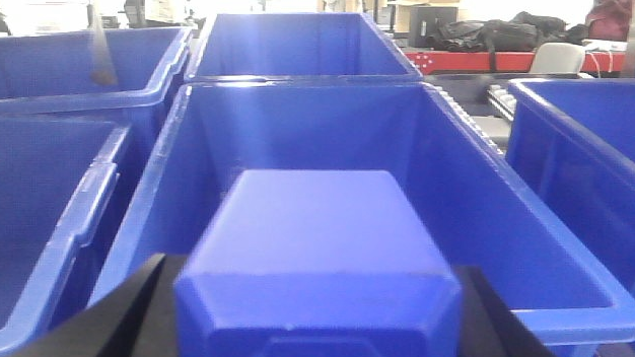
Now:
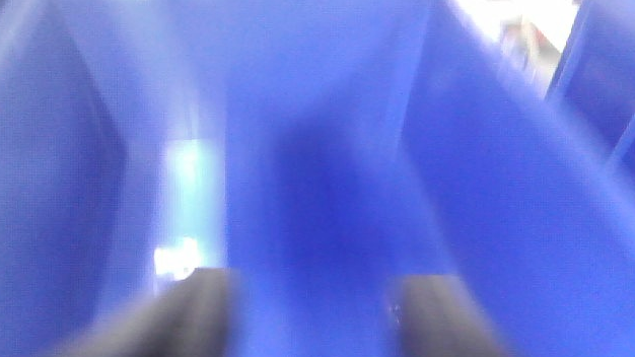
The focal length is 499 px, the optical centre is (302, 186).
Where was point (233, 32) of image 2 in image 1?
[297, 115]
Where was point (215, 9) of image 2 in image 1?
[287, 101]
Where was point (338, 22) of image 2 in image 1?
[362, 109]
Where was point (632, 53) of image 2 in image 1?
[545, 124]
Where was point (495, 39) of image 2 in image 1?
[454, 113]
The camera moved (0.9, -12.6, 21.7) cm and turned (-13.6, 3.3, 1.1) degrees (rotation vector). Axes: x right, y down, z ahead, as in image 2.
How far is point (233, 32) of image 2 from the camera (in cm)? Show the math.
Match in image 1: (297, 115)
Lens distortion: small
With the camera's turn undone = (297, 115) rotated by (13.6, -3.3, -1.1) degrees = (264, -13)
Parallax in y = -13 - 32 = -45 px
Pixels from centre = -13 - 186 = -199 px
Depth = (focal length * move down - pixels from centre * move ahead) / parallax = (499 * (-12.6) - (-199) * 21.7) / (-45) = (-6287.4 - (-4318.3)) / (-45) = -1969.1 / (-45) = 43.8 cm
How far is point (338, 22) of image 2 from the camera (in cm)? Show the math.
Match in image 1: (362, 109)
Lens distortion: small
With the camera's turn undone = (362, 109) rotated by (13.6, -3.3, -1.1) degrees = (333, -20)
Parallax in y = -20 - 22 = -42 px
Pixels from centre = -20 - 186 = -206 px
Depth = (focal length * move down - pixels from centre * move ahead) / parallax = (499 * (-12.6) - (-206) * 21.7) / (-42) = (-6287.4 - (-4470.2)) / (-42) = -1817.2 / (-42) = 43.3 cm
